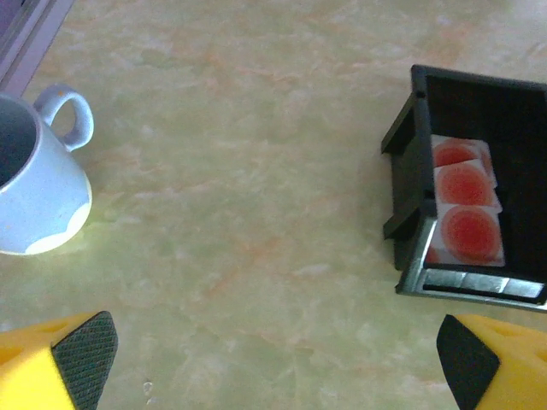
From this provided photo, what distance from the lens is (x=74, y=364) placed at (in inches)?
2.99

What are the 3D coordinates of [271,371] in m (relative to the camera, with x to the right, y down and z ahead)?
(-0.002, 0.121, 0.241)

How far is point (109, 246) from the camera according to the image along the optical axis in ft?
0.895

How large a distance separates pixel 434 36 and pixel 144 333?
1.508ft

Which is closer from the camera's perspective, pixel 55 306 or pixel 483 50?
pixel 55 306

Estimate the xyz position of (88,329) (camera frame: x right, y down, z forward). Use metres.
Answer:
(-0.045, 0.030, 0.081)

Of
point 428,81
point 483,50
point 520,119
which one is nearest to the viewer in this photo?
point 428,81

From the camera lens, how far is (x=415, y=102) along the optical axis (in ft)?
0.852

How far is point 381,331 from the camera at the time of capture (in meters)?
0.258

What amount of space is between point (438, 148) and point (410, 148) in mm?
70

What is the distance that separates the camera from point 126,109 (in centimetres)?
33.4

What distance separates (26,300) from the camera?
251 millimetres

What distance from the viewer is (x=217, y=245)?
28.0 cm

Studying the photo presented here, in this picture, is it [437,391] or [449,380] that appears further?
[437,391]

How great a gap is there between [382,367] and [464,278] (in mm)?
89

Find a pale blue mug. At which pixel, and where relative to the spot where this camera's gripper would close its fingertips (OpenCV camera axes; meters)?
(34, 184), offset (-0.147, -0.042, 0.108)

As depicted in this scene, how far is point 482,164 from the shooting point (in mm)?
320

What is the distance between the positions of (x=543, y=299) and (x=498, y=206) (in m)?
0.091
